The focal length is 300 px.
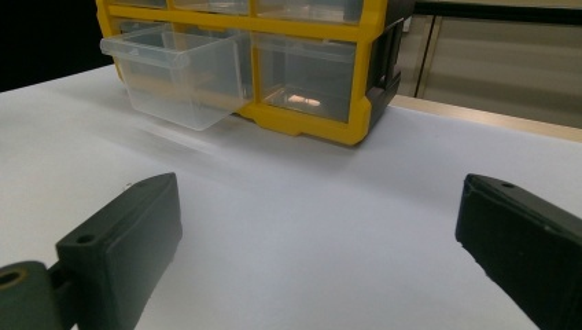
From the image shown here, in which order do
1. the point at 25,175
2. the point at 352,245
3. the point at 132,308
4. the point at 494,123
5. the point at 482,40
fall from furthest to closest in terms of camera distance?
the point at 482,40 > the point at 494,123 > the point at 25,175 > the point at 352,245 > the point at 132,308

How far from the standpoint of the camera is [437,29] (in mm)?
1032

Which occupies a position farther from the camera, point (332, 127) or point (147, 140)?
point (147, 140)

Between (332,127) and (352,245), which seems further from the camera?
(332,127)

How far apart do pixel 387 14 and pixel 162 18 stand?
0.885 feet

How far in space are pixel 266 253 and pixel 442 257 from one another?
0.393 ft

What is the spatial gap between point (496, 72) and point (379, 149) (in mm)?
981

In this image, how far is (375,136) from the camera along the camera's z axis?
34.5cm

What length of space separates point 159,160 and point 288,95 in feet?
0.50

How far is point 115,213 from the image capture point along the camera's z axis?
67 mm

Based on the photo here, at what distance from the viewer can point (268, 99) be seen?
350 millimetres

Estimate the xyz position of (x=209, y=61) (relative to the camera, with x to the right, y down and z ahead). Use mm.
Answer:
(-76, -97, 280)

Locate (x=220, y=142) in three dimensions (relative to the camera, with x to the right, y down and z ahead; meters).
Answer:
(-0.079, -0.025, 0.334)

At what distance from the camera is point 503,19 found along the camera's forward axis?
89.5cm

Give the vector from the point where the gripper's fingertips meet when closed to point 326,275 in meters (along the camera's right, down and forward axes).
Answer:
(0.014, 0.064, 0.078)

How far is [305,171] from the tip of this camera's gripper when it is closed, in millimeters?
176

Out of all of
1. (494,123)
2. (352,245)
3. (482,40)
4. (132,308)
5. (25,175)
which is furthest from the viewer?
(482,40)

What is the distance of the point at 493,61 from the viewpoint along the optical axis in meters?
1.01

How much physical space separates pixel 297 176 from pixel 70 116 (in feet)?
1.06

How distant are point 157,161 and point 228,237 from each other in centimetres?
13.4

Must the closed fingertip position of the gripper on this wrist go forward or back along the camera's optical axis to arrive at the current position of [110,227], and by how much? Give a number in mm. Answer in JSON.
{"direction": "back", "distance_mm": 50}

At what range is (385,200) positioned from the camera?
0.831 feet

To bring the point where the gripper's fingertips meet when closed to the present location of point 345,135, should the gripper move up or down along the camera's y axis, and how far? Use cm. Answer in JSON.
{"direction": "up", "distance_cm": 3.6}

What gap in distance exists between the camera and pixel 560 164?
0.978 ft

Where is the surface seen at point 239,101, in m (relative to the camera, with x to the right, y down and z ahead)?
(-0.058, -0.072, 0.339)

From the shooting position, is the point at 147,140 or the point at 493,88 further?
the point at 493,88

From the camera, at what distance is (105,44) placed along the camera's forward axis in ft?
0.99
